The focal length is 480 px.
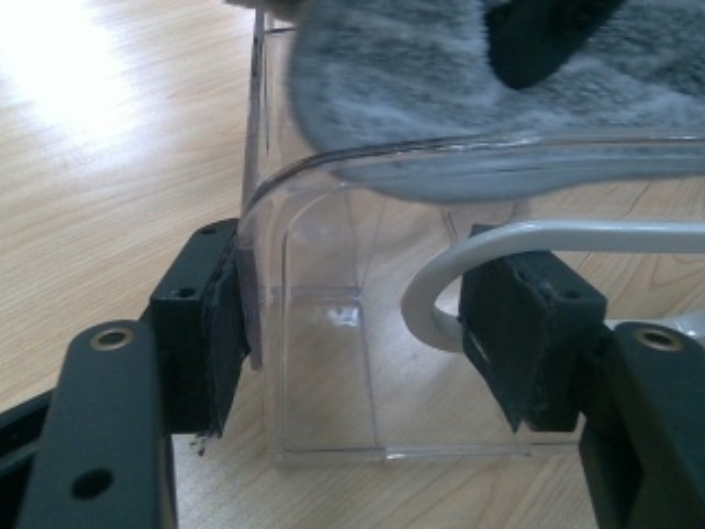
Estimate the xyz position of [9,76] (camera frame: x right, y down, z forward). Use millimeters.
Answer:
(-232, -128, 308)

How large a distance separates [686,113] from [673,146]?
0.020 metres

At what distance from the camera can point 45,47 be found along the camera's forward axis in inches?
13.15

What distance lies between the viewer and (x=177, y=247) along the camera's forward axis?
0.234 meters

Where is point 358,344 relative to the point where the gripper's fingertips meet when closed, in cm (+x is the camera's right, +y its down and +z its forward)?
(0.3, 4.0, 10.1)

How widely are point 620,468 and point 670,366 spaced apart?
1.7cm

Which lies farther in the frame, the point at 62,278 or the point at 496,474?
the point at 62,278

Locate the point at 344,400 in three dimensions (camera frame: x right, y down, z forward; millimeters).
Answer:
(-3, 55, 195)

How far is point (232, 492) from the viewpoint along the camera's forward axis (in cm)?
16.8

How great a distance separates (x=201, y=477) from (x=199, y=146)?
191 millimetres

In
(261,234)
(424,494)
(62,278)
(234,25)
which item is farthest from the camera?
(234,25)

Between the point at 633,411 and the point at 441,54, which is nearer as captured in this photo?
the point at 633,411

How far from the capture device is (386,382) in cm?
20.1

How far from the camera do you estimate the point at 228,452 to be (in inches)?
6.95

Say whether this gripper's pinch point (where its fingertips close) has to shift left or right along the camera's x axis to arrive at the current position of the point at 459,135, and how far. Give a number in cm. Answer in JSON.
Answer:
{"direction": "right", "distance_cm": 2.6}

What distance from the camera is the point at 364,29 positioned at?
3.77 inches

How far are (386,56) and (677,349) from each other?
0.074 metres

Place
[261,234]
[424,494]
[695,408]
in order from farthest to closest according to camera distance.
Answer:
[424,494]
[261,234]
[695,408]

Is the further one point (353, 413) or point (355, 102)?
point (353, 413)

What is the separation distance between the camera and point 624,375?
6.9cm

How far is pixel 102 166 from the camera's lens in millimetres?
264

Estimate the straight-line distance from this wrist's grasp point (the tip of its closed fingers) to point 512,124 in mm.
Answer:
49

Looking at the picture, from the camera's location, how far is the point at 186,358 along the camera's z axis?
0.079 meters

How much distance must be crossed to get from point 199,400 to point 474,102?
8.7 centimetres

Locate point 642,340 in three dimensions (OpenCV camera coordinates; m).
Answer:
(0.044, 0.011, 0.074)

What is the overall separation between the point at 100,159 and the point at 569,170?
0.254 metres

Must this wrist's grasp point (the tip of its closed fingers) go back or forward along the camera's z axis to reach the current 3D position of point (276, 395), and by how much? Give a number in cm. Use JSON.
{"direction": "forward", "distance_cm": 8.4}
